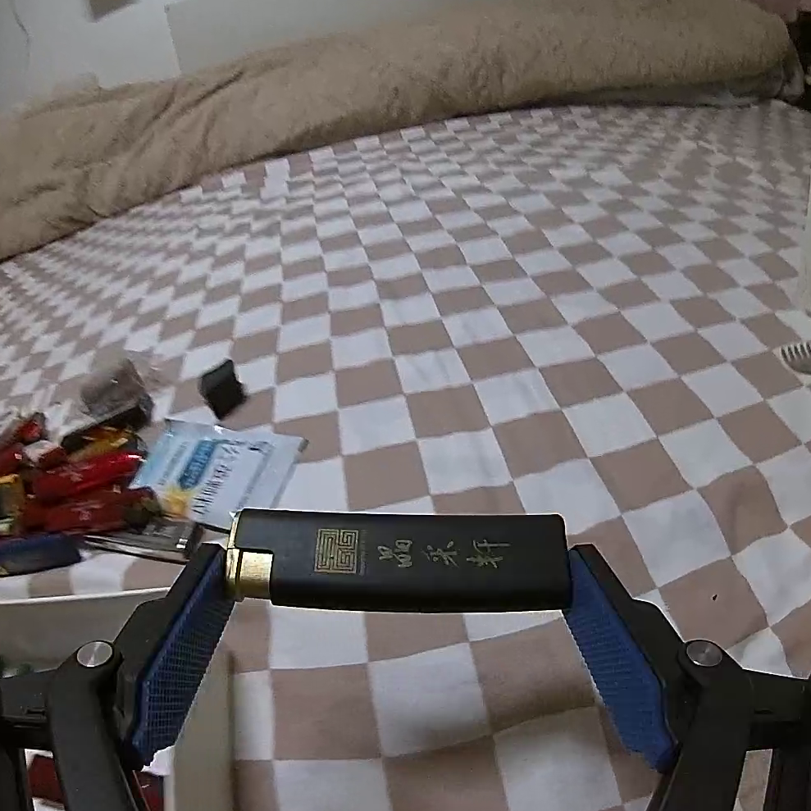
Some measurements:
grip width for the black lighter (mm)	22
